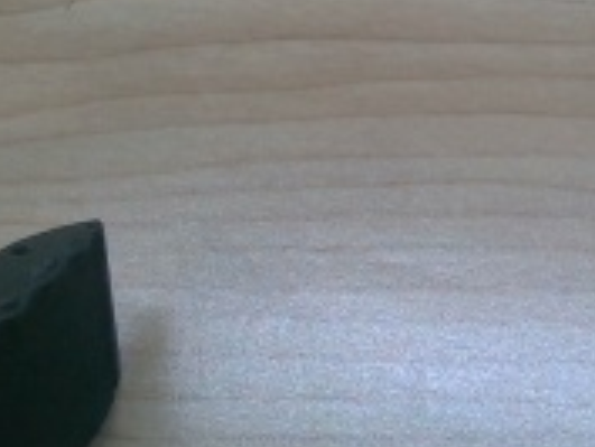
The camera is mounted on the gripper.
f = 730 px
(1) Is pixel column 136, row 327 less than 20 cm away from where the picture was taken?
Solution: Yep
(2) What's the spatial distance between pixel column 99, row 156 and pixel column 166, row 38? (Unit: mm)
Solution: 26 mm
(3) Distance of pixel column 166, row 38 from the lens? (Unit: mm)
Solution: 131 mm
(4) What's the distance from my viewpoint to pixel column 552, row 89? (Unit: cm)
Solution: 12.0 cm
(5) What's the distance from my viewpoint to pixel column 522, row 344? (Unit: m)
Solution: 0.102 m
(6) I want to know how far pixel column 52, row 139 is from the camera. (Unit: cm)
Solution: 12.4 cm
